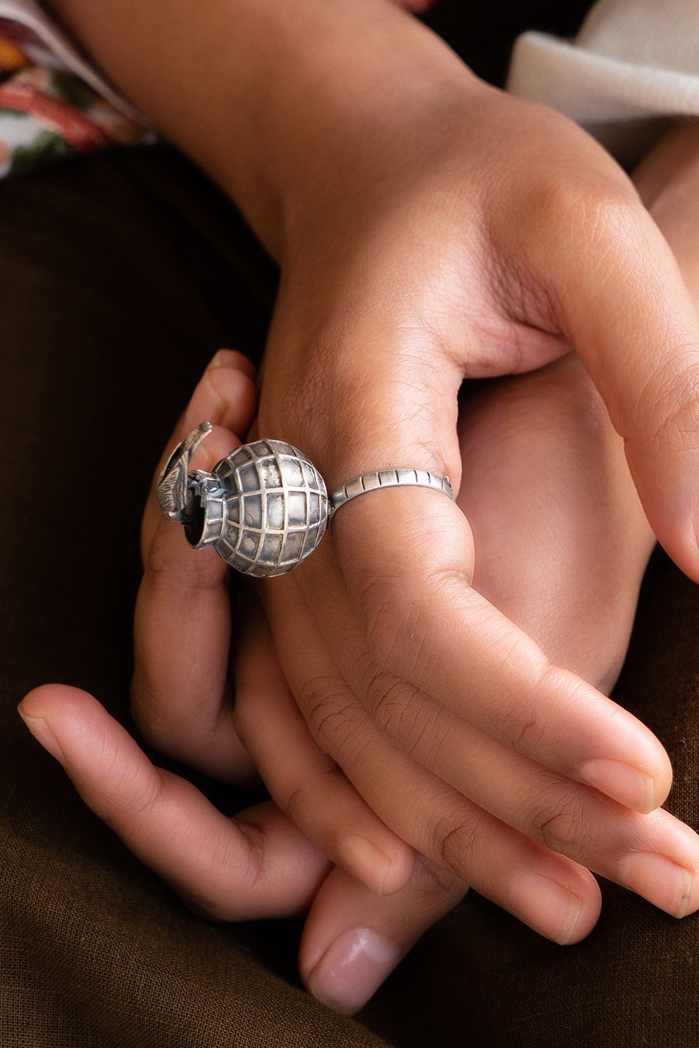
Determine whether the silver ring seen at (262, 502) is narrower than 4 cm.
yes
What's the camera depth reading for the silver ring seen at (262, 502)?
18.3 cm
The silver ring seen at (262, 502), length end to end?
4.1 cm
